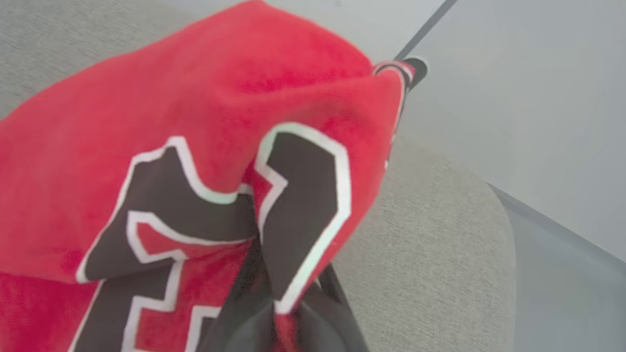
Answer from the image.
| range to the point at x=456, y=259 | 348 millimeters |
| depth of the point at x=368, y=20 | 506 millimeters |
| the point at x=397, y=256 distance from lens | 317 millimeters |
| the point at x=394, y=218 depth (from camera) | 330 millimeters |
| closer: the point at x=431, y=207 or the point at x=368, y=279 | the point at x=368, y=279 |
